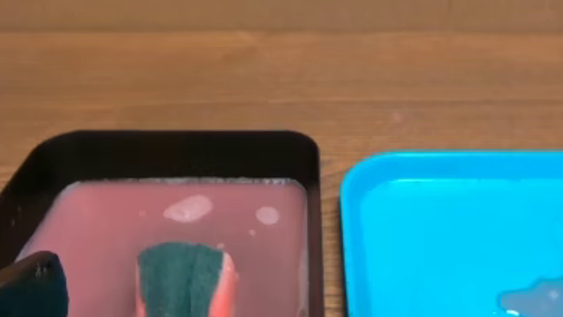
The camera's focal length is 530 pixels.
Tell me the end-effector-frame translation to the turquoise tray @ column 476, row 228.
Right: 3.9 inches, down: 6.0 inches, forward: 7.6 inches.

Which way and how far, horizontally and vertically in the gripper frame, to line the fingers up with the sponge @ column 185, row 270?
Left: 2.7 inches, down: 4.9 inches.

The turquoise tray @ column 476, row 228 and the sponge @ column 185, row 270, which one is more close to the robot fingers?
The sponge.

